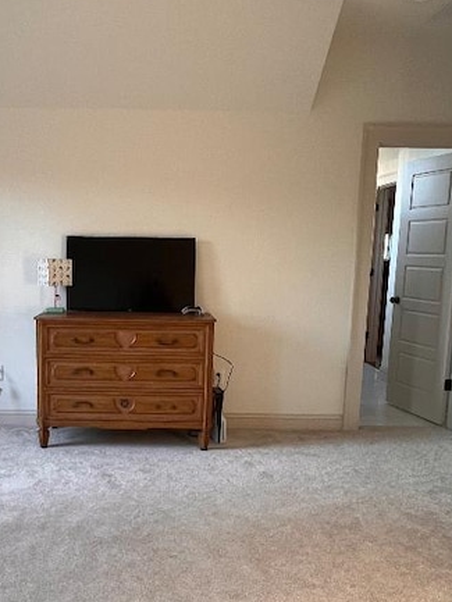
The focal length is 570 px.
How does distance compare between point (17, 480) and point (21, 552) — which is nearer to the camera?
point (21, 552)

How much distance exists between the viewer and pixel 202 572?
7.66ft

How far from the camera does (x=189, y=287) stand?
424 centimetres

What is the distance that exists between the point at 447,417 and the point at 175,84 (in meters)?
3.29

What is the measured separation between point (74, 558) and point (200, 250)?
254 cm

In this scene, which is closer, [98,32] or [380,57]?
[98,32]

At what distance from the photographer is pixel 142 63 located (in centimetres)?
393

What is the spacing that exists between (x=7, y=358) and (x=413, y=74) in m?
3.66

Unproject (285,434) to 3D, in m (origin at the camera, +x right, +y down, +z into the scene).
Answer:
(0.44, 1.04, 4.37)

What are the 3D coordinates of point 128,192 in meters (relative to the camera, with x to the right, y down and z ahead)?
(-0.74, -0.79, 4.26)

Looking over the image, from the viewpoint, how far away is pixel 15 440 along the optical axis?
3888 millimetres

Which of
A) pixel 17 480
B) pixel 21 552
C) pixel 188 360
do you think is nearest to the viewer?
pixel 21 552

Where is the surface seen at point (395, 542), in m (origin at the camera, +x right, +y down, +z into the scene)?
(0.80, 1.17, 2.75)

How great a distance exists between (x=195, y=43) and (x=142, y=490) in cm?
283

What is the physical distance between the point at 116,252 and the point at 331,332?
1770mm

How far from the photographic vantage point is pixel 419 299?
5.03 meters

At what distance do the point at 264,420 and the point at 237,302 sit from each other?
96 cm

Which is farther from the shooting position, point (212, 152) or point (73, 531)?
point (212, 152)

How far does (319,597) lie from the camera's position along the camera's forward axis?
223 cm

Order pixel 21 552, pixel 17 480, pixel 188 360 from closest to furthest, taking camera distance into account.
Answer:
pixel 21 552 → pixel 17 480 → pixel 188 360

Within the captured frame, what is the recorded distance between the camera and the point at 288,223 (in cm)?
443

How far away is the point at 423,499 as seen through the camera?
328cm

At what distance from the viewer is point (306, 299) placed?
14.8 ft
